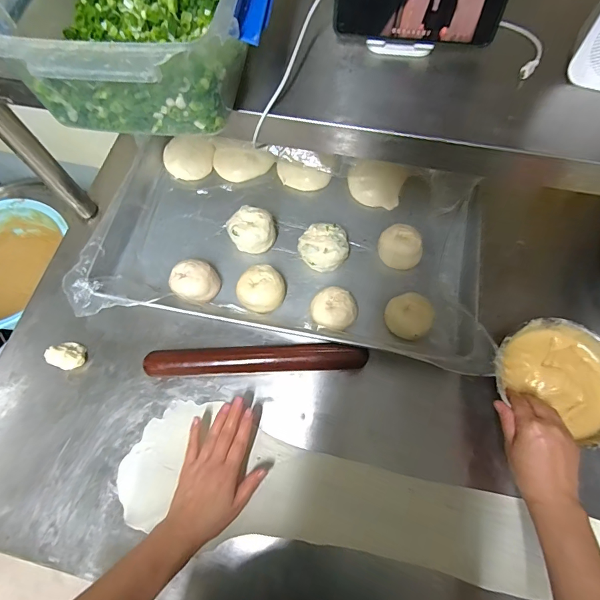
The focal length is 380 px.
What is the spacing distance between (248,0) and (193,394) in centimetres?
48.3

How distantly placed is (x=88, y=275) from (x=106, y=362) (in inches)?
5.43

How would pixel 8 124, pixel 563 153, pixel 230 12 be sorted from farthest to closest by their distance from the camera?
pixel 8 124
pixel 563 153
pixel 230 12

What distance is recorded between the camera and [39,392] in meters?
0.59

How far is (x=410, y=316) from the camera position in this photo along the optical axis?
1.863 ft

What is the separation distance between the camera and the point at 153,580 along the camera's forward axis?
400 mm

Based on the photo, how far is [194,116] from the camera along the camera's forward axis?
348 mm

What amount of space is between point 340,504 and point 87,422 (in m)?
0.39

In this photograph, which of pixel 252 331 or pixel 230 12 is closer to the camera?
pixel 230 12

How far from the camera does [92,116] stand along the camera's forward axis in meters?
0.36

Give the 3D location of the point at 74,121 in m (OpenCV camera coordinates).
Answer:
(-0.215, -0.171, 0.365)

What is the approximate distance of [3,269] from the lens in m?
1.11

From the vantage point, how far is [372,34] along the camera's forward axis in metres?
0.40

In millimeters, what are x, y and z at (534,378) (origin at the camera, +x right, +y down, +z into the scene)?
(320, 107, 520)

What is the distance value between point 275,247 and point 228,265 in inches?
3.39

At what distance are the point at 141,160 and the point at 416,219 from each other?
1.653 ft

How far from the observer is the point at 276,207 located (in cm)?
69.6

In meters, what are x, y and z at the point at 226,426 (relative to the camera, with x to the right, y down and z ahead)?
(-0.097, 0.168, 0.504)

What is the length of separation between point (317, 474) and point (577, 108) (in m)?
0.55

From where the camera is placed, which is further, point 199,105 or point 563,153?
point 563,153

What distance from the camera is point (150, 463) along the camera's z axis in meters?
0.54

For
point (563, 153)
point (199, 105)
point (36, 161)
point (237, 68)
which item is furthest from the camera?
point (36, 161)

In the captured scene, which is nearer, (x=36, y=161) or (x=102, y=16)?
(x=102, y=16)
